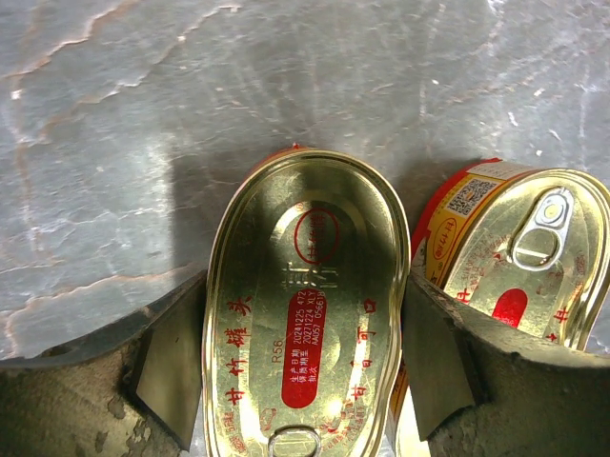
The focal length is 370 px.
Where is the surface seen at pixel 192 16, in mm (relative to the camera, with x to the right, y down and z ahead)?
(-44, -79, 137)

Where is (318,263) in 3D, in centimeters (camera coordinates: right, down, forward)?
(0.2, 1.1, 11.8)

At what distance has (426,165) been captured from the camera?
0.546ft

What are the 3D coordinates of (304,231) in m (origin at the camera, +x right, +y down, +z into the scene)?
(-0.002, 0.001, 0.115)

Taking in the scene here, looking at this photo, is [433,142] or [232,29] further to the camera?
[433,142]

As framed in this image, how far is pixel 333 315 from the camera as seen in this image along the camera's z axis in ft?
0.39

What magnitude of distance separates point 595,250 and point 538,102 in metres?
0.07

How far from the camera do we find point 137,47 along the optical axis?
13.7cm

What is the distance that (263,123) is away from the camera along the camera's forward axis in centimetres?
15.1

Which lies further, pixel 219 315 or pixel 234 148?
pixel 234 148

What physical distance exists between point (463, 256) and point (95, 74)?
0.15 metres

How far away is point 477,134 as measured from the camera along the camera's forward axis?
167mm

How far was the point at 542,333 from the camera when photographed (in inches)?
5.76

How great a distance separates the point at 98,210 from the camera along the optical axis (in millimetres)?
149

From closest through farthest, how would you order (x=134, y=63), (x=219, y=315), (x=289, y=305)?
(x=219, y=315), (x=289, y=305), (x=134, y=63)

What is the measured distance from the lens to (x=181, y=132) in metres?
0.15

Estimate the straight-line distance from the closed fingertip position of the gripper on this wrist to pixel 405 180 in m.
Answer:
0.06

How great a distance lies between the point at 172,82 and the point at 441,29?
0.11 metres

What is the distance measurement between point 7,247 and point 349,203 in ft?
0.45

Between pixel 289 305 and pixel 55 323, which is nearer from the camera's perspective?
pixel 289 305

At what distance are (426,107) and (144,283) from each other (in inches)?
5.65

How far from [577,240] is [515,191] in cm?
3.5

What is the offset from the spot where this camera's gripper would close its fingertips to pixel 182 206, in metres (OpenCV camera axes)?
(-0.051, -0.028, 0.005)

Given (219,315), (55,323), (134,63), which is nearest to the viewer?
(219,315)

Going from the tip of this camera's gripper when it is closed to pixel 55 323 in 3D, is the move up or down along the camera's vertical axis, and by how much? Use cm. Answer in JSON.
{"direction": "down", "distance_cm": 2.2}

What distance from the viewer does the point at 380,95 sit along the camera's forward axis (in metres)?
0.15

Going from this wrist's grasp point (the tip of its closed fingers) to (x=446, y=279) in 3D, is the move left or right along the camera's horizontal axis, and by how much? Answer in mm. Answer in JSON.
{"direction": "right", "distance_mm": 50}
